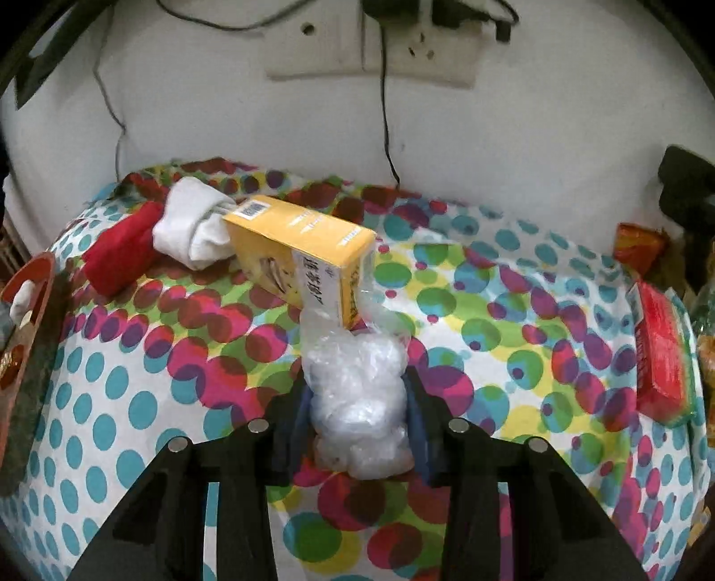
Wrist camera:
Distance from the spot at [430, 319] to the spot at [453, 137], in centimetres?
~15.0 centimetres
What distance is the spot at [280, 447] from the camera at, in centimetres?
~7.1 centimetres
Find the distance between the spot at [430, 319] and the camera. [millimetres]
~154 millimetres
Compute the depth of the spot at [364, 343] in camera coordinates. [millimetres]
~105 millimetres
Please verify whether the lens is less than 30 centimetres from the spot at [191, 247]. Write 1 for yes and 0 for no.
1
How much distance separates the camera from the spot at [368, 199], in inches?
~8.8 inches
